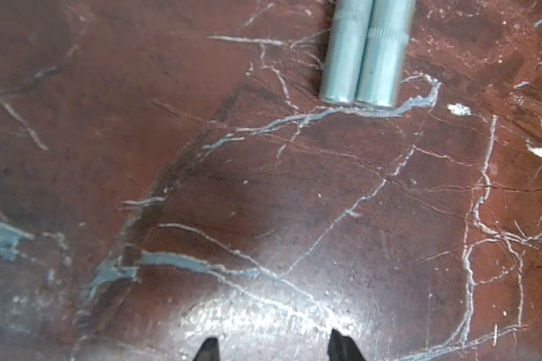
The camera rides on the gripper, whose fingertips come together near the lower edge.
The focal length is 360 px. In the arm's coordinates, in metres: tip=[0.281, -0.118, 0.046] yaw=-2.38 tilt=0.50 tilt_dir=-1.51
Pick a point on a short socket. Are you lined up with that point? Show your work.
Short socket: at (347, 36)
Going straight down, the gripper lands at: (245, 293)
Gap right in the image: about 0.033 m
Gap up in the image: about 0.081 m
Image right, in the arm's axes = (cos(yaw), sin(yaw)) = (cos(-2.38), sin(-2.38)) = (-0.724, -0.690)
Image up, in the arm's axes = (-sin(yaw), cos(yaw)) = (0.690, -0.724)
Move = gap right * image right + gap up * image up = 0.033 * (-0.724, -0.690) + 0.081 * (0.690, -0.724) = (0.032, -0.081) m
New position = tip + move = (0.281, -0.118) + (0.032, -0.081) = (0.313, -0.199) m
Distance to move = sqrt(0.032^2 + (-0.081)^2) = 0.087 m
Lined up (within 0.02 m)? 0.087 >= 0.02, so no
